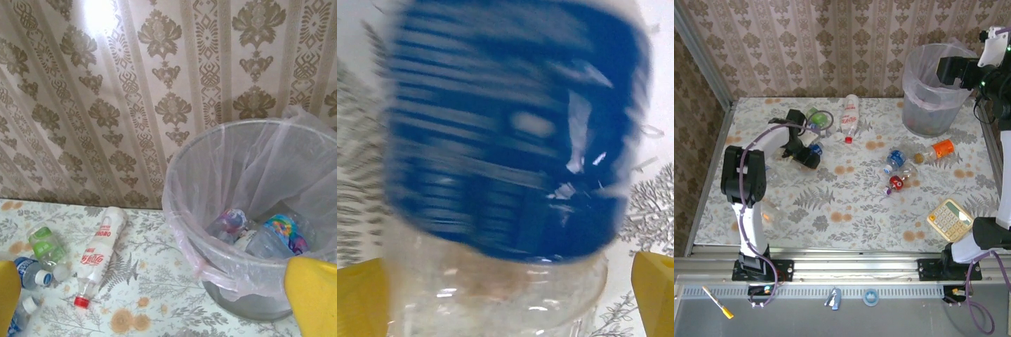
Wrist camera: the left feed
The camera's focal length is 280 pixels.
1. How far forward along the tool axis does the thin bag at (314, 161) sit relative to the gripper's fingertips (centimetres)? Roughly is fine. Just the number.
32
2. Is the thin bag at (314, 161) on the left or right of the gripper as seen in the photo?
right
